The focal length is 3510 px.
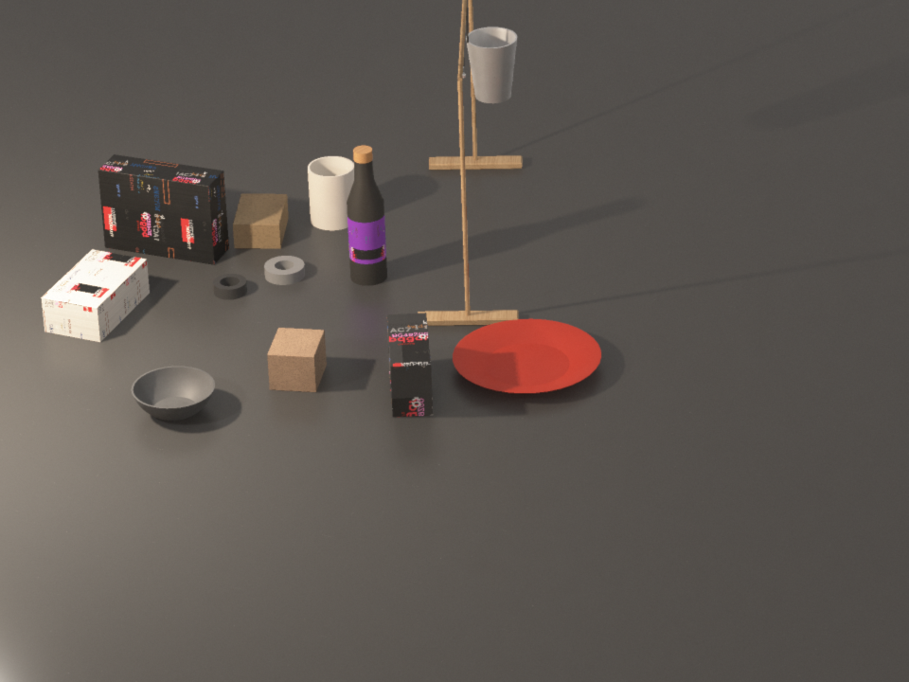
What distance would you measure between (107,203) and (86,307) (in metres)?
0.308

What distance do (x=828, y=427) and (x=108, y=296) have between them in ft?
3.810

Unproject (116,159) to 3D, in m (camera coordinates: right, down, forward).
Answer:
(-0.556, -0.299, 5.775)

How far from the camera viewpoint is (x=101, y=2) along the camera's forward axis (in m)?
6.686

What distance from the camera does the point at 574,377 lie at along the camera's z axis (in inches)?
211.51

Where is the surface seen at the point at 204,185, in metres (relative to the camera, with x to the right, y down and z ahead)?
(-0.406, -0.253, 5.685)

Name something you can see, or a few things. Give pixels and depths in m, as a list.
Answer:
- plate (526, 355): 5.454 m

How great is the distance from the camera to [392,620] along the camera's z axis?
15.870 feet

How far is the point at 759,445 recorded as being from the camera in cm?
520.8

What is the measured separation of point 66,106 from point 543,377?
51.73 inches

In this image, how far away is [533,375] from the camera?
17.718ft

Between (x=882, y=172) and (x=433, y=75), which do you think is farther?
(x=433, y=75)

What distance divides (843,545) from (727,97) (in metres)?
1.467

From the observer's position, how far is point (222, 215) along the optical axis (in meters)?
5.751

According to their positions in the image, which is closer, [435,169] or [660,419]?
[660,419]

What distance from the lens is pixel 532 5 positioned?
6.613 m

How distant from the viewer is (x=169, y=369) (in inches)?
211.87

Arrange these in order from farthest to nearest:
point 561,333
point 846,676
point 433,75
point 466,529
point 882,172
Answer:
point 433,75 > point 882,172 > point 561,333 > point 466,529 > point 846,676
